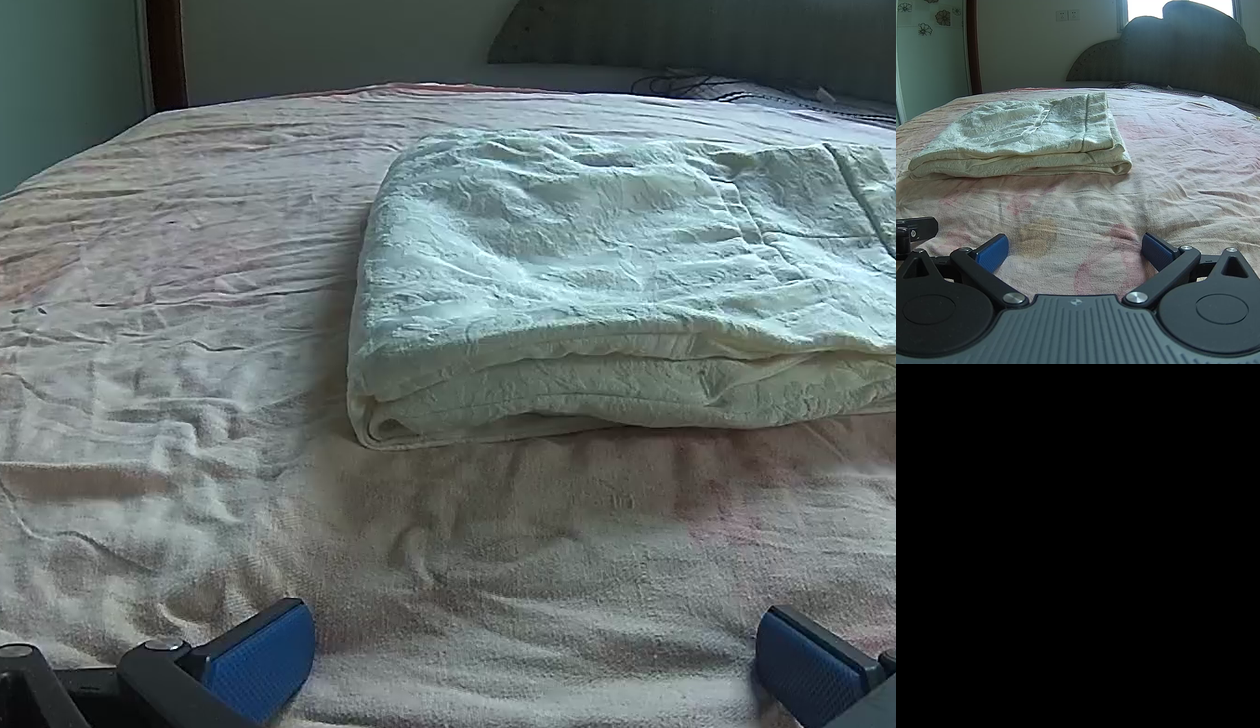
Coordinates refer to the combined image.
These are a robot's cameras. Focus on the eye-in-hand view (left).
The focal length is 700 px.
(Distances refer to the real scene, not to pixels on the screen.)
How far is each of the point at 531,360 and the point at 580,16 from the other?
140.6 centimetres

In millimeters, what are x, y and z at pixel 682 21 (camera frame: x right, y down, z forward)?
(476, -763, 1320)

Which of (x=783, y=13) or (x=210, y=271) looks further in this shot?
(x=783, y=13)

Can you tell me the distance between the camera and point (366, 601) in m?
0.148

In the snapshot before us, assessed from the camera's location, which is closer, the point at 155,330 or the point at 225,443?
the point at 225,443

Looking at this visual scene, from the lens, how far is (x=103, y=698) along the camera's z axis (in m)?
0.083

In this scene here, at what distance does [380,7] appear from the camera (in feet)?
4.547

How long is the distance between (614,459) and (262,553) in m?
0.096

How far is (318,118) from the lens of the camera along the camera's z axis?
24.48 inches

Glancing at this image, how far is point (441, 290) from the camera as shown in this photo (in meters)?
0.219

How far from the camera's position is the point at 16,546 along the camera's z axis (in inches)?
6.16

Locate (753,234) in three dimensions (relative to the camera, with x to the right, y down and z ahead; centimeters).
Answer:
(13.3, -6.0, 28.4)

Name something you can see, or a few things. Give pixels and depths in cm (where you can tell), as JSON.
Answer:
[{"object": "wide bed", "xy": [88, 401], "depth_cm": 21.7}, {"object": "cream pants", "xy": [647, 289]}, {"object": "dark scalloped headboard", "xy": [879, 10], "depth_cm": 123.6}]

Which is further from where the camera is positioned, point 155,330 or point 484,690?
point 155,330

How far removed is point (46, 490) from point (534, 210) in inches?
8.23

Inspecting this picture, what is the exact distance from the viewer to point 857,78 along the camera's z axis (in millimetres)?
1321

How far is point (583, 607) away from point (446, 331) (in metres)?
0.081

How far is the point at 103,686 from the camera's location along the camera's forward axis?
0.085 metres
